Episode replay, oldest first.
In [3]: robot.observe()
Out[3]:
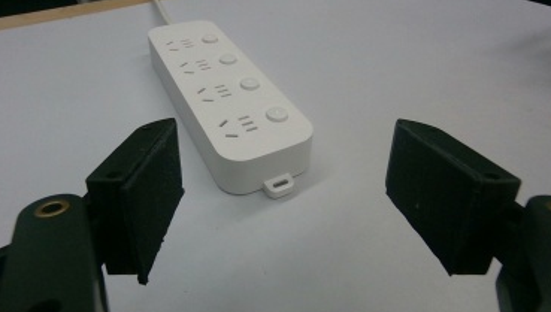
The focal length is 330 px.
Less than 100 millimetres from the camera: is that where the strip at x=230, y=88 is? No.
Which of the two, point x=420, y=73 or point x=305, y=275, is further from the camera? Point x=420, y=73.
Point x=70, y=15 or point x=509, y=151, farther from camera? Point x=70, y=15.
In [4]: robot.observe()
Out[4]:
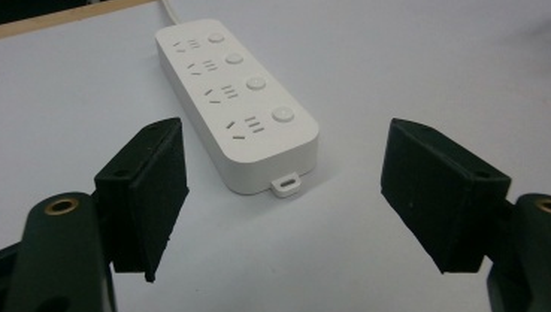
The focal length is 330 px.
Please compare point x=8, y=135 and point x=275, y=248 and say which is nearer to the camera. Point x=275, y=248.
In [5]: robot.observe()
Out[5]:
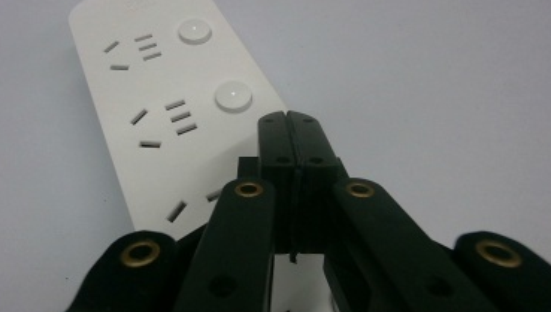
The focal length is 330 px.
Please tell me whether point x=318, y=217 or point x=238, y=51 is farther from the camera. Point x=238, y=51.
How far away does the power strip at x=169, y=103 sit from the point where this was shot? About 126 millimetres.
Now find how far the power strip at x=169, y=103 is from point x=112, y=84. About 27 millimetres.
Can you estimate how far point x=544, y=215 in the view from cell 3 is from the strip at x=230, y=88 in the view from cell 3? About 205 millimetres.
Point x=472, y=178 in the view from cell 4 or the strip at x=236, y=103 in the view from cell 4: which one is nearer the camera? Point x=472, y=178 in the view from cell 4.
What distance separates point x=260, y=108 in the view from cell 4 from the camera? About 230 millimetres.
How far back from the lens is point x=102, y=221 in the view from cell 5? About 131 millimetres.
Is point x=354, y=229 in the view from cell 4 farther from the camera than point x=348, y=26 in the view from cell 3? No.
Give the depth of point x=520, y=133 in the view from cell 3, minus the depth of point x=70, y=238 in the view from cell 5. 147 millimetres.
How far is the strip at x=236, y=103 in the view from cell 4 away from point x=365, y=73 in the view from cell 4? About 152 millimetres.
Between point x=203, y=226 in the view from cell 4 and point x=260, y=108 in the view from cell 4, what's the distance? About 90 millimetres.
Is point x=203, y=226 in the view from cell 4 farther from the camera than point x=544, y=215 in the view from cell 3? Yes.
